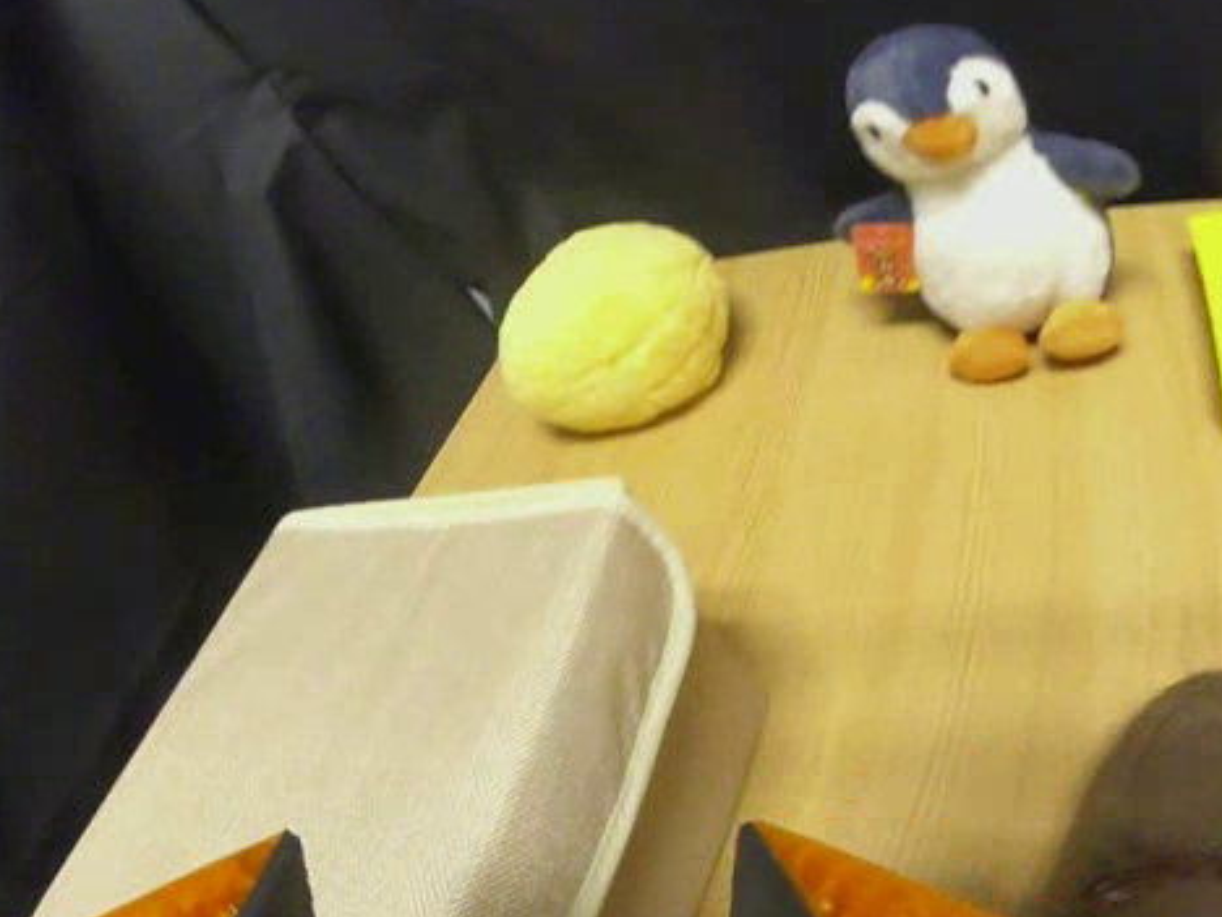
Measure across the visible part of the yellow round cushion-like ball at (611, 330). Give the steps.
Real span ≈ 15.7 cm
Edge pixels: (500, 330), (729, 330)
Apparent span = 729 - 500 = 229 px
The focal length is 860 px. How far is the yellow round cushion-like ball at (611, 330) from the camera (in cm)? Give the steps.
Depth = focal length · real span / apparent span = 860 · 15.7 / 229 = 59.0 cm
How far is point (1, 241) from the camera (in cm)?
75.6
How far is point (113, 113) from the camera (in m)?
0.833
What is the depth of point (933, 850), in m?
0.299
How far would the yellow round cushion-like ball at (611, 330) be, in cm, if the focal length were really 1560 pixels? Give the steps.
Depth = focal length · real span / apparent span = 1560 · 15.7 / 229 = 107.0 cm
